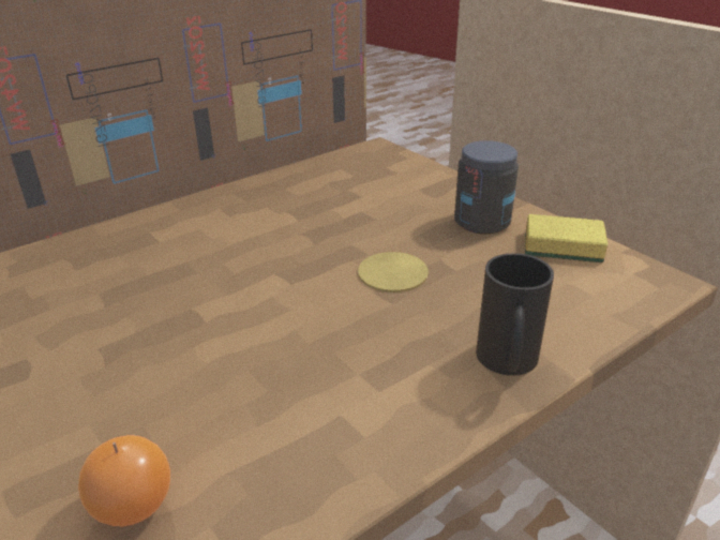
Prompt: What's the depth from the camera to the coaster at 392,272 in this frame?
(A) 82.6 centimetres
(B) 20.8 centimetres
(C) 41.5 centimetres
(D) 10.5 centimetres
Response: A

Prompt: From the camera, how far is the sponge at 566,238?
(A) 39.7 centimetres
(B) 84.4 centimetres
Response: B

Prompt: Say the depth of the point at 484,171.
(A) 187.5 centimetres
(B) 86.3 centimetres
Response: B

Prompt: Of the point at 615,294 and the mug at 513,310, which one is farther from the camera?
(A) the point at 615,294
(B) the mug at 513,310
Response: A

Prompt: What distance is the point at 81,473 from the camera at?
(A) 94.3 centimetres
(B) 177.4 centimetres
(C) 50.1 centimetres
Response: C

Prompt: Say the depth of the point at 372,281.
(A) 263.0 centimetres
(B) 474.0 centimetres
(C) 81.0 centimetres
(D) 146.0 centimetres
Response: C

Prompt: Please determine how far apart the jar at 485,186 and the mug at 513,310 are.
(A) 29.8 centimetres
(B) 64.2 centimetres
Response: A

